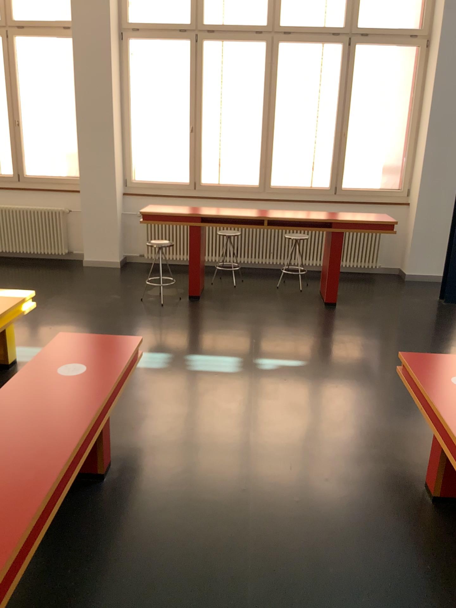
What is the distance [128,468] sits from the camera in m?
2.53

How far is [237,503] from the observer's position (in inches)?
91.6

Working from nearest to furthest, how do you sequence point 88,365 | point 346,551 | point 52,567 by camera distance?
point 52,567, point 346,551, point 88,365

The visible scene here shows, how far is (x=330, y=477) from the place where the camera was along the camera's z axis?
253 centimetres

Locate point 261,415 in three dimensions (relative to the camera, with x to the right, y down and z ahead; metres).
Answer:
(0.21, 0.72, 3.08)

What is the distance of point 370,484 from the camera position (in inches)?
97.9

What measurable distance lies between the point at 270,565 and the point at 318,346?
2293mm

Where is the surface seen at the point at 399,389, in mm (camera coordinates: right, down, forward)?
(1161, 622, 3439)

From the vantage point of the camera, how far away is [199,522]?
2.20 metres

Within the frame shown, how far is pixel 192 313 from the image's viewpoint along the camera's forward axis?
4.84m

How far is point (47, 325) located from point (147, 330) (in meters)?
0.90

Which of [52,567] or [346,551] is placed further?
[346,551]

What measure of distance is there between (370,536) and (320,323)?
261 cm

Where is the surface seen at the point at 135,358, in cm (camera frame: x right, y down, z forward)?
(-52, 34, 287)

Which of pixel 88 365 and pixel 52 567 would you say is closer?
pixel 52 567

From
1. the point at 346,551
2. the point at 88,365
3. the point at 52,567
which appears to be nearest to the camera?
the point at 52,567

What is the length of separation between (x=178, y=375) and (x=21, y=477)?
184 cm

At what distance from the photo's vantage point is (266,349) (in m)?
4.06

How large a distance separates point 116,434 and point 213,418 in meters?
0.58

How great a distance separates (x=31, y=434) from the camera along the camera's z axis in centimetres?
199

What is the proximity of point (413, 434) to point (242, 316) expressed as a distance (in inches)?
86.4

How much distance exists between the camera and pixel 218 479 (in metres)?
2.48
